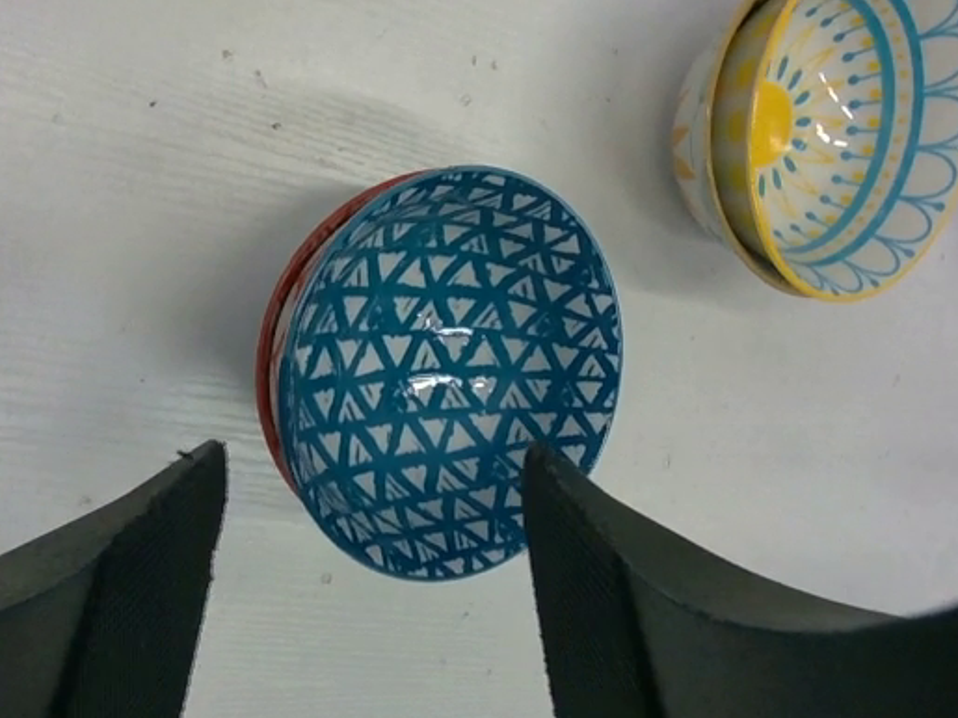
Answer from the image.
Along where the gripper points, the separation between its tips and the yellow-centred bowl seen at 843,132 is 18.2cm.
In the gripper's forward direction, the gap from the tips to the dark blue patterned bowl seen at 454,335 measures 9.7cm.
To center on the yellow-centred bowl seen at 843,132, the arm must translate right.
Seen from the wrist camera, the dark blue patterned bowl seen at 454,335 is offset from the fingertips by 2.6cm to the right.
